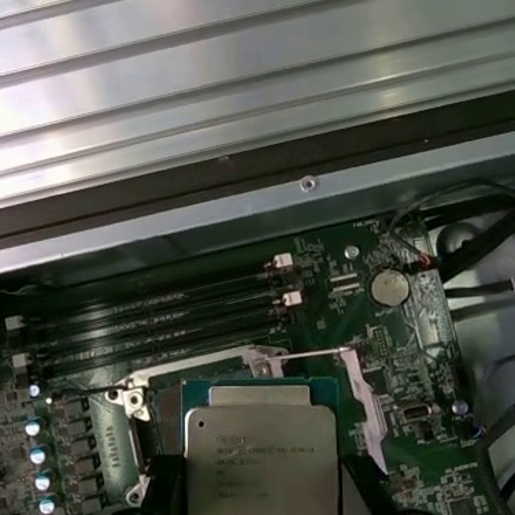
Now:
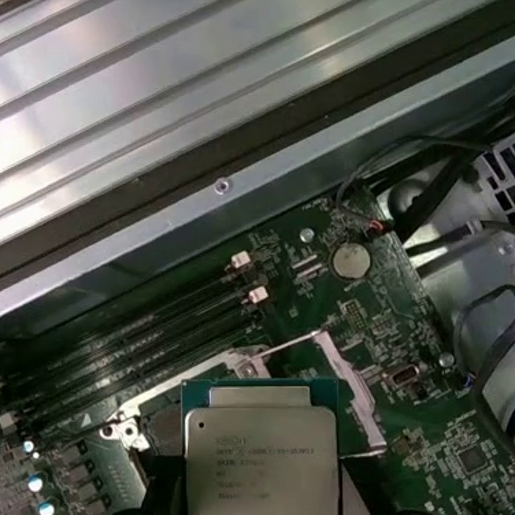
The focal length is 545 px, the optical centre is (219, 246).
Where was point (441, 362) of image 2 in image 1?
[454, 408]
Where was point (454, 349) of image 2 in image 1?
[472, 399]
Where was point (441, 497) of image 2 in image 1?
out of view
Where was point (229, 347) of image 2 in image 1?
[250, 342]
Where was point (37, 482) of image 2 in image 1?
[34, 427]
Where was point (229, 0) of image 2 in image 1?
[327, 4]
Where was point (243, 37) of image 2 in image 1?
[332, 44]
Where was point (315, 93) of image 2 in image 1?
[420, 115]
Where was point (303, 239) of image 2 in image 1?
[347, 255]
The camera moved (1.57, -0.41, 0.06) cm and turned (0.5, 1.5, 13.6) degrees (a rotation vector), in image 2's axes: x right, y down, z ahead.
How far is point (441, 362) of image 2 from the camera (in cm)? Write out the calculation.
Match in image 1: (454, 408)
Lens distortion: small
Corrected for the turn = (454, 408) rotated by (-0.5, -1.5, -13.6) degrees = (469, 354)
Parallax in x = 469 - 441 = 28 px
Pixels from centre = 469 - 219 = 250 px
Depth = (focal length * move right - pixels from centre * move ahead) / parallax = (545 * 1.57 - 250 * 0.06) / 28 = (855.65 - 15) / 28 = 840.65 / 28 = 30.0 cm
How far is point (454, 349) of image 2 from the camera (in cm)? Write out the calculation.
Match in image 1: (472, 399)
Lens distortion: small
Corrected for the turn = (472, 399) rotated by (-0.5, -1.5, -13.6) degrees = (484, 341)
Parallax in x = 484 - 454 = 30 px
Pixels from centre = 484 - 219 = 265 px
Depth = (focal length * move right - pixels from centre * move ahead) / parallax = (545 * 1.57 - 265 * 0.06) / 30 = (855.65 - 15.9) / 30 = 839.75 / 30 = 28.0 cm
